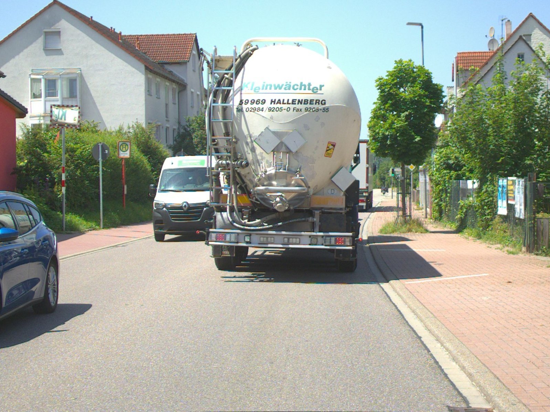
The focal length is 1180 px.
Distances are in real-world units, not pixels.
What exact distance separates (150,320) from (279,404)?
4.96 meters

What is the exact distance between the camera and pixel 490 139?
1176 inches

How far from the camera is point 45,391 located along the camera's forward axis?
8.76m

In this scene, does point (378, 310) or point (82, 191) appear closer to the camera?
point (378, 310)

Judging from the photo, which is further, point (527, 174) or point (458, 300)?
point (527, 174)

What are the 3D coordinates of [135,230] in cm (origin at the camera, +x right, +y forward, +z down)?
(-457, 3868, 79)

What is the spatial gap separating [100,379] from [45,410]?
135 cm

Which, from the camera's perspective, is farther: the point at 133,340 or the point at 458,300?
the point at 458,300

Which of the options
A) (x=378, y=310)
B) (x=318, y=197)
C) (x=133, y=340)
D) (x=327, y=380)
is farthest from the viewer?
(x=318, y=197)

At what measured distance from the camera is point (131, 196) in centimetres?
4552

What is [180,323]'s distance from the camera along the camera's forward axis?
13.0m

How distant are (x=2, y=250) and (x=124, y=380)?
317cm

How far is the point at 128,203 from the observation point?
43.3m

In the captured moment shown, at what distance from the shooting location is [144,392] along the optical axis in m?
8.78

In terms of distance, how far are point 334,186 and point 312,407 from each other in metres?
10.6

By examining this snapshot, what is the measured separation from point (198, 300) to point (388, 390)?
273 inches

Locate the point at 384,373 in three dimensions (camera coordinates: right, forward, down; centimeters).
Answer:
(91, 978, 138)

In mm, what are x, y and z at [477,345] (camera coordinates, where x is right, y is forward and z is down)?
(1933, 11206, 1321)

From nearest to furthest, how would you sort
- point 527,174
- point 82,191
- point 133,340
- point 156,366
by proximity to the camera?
point 156,366 → point 133,340 → point 527,174 → point 82,191

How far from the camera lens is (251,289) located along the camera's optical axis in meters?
17.4

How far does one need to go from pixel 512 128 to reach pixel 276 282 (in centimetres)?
1288

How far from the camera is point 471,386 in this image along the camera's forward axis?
30.0ft

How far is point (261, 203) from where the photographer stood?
60.9ft
